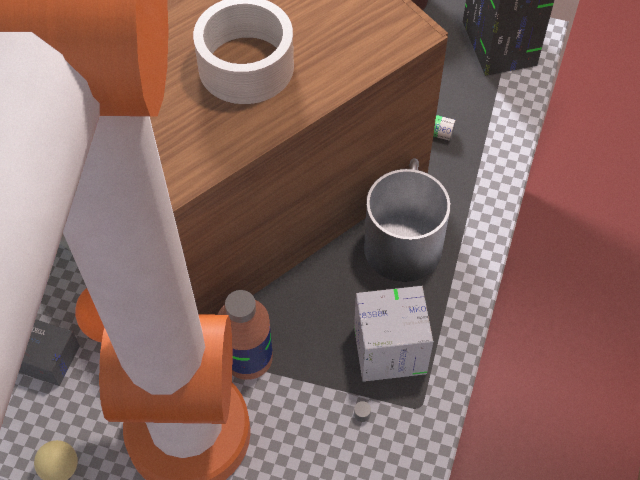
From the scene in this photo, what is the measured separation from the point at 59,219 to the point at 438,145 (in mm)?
847

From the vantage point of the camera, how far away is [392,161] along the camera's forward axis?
118.6cm

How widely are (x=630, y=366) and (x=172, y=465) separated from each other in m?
1.141

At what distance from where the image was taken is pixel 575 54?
2.328 m

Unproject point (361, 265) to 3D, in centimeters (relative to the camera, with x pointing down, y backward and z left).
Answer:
(2.9, -121.2, -4.8)

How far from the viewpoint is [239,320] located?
3.429ft

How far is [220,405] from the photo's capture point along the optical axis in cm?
92.1

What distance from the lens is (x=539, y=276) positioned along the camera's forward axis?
2.041 m

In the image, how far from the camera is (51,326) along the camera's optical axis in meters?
1.132

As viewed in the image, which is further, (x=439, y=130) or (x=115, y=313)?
(x=439, y=130)

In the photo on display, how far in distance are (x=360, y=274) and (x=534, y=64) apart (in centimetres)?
38.2

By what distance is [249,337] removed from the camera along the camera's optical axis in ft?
3.485

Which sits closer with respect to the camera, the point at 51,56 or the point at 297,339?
the point at 51,56

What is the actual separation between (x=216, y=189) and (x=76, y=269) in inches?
11.99

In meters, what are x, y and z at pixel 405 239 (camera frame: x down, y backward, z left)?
(-0.001, -1.122, -0.091)

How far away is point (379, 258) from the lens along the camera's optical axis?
3.865 ft

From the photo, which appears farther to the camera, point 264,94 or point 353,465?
point 353,465

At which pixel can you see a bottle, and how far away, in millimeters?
(248, 335), 1061 millimeters
